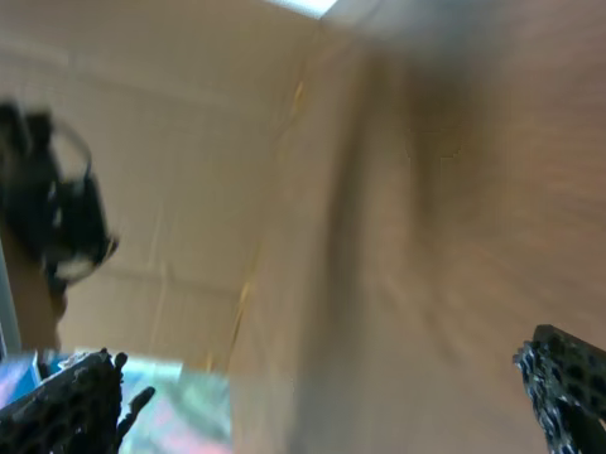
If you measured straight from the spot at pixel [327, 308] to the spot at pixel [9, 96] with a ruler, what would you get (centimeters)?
About 71.6 centimeters, straight-line.

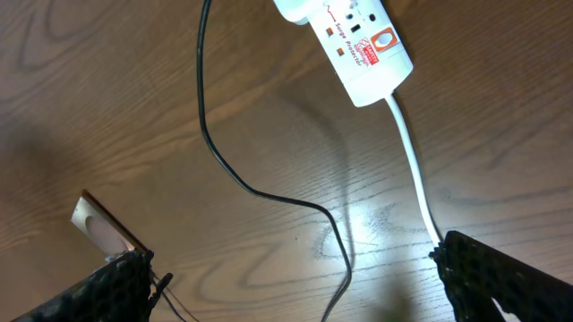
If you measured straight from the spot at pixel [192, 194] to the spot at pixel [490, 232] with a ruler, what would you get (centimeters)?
About 38.2 centimeters, straight-line.

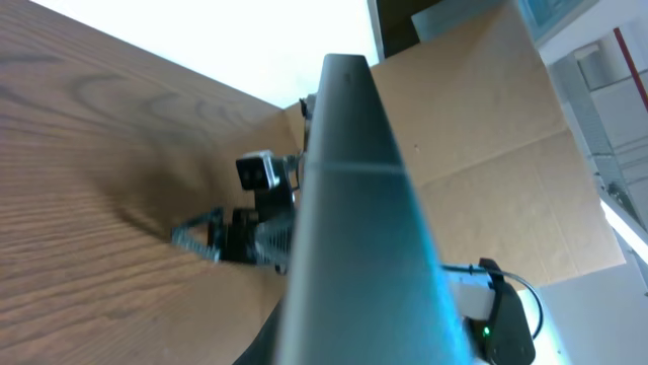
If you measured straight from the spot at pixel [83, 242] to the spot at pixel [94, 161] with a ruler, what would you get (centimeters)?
About 9.4 centimeters, straight-line.

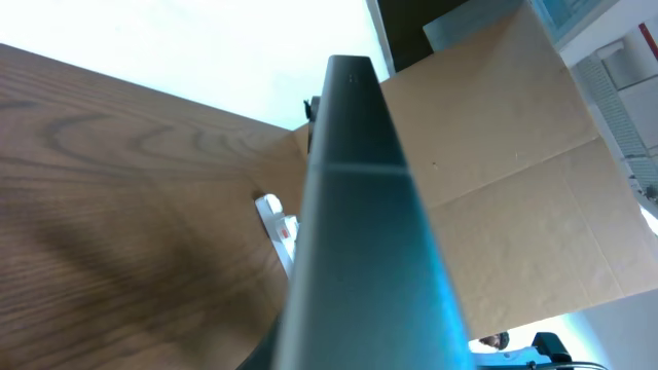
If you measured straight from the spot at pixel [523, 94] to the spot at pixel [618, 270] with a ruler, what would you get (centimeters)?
About 51.3 centimeters, straight-line.

